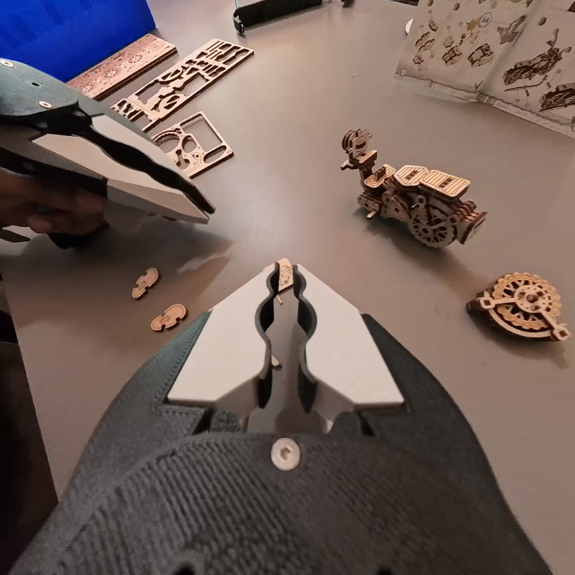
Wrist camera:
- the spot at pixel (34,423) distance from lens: 7.0 in
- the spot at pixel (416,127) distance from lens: 9.0 in
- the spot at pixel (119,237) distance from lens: 9.2 in
